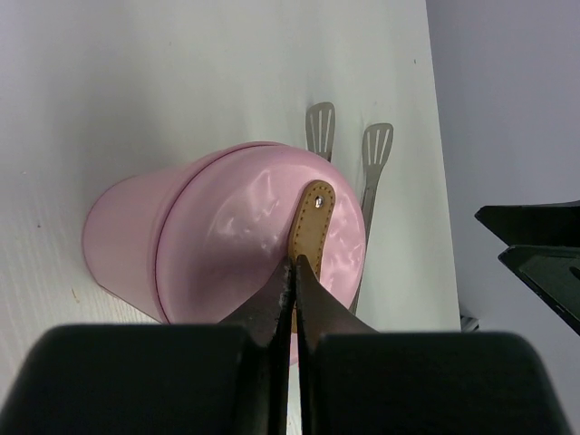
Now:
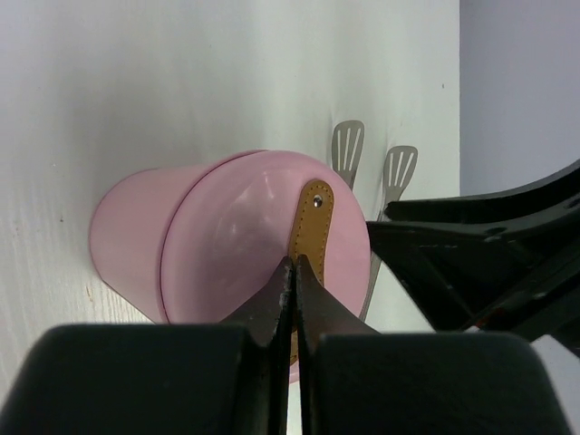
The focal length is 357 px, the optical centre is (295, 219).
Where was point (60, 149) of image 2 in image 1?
[29, 157]
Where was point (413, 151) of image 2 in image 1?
[389, 128]
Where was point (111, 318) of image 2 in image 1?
[101, 317]
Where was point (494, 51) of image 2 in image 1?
[461, 21]
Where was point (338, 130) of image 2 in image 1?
[310, 113]
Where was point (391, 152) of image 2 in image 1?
[367, 131]
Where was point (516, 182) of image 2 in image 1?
[497, 149]
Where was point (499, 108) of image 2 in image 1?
[473, 77]
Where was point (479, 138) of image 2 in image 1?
[457, 109]
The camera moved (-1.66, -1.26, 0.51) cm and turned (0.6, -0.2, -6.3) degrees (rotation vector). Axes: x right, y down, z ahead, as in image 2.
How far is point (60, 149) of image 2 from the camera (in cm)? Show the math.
Same point in image 1: (29, 157)
Lens distortion: small
Corrected for the turn = (29, 157) rotated by (-0.6, 0.2, 6.3) degrees = (40, 132)
Disparity in x = 40 − 60 = -20 px
Pixels from centre = 40 − 295 = -255 px
Depth = (focal length × move right − pixels from centre × move ahead) ÷ disparity = (357 × (-1.66) − (-255) × 0.51) ÷ (-20) = (-592.62 − (-130.05)) ÷ (-20) = -462.57 ÷ (-20) = 23.1 cm
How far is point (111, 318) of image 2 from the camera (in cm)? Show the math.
Same point in image 1: (101, 317)
Lens distortion: small
Corrected for the turn = (101, 317) rotated by (-0.6, 0.2, 6.3) degrees = (92, 299)
Disparity in x = 92 − 111 = -19 px
Pixels from centre = 92 − 295 = -203 px
Depth = (focal length × move right − pixels from centre × move ahead) ÷ disparity = (357 × (-1.66) − (-203) × 0.51) ÷ (-19) = (-592.62 − (-103.53)) ÷ (-19) = -489.09 ÷ (-19) = 25.7 cm
